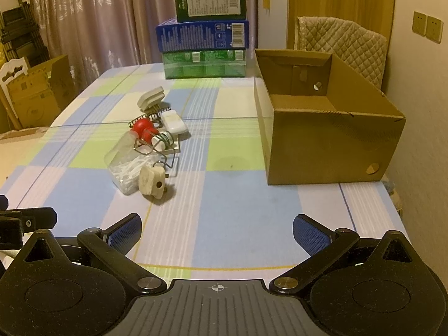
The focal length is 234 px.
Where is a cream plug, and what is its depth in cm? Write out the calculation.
Location: (151, 182)
Edges: (151, 196), (152, 166)
Apparent size = √((152 − 151)² + (196 − 166)²) = 30 px
Real size ≈ 4.3 cm
Depth = focal length × real size ÷ apparent size = 234 × 4.3 ÷ 30 = 33.5 cm
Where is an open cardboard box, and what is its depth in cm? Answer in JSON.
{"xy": [323, 144], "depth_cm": 29.8}
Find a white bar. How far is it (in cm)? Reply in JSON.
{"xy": [174, 122], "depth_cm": 47.5}
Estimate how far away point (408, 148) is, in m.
0.719
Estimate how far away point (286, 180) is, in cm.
34.7
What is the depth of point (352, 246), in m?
0.072
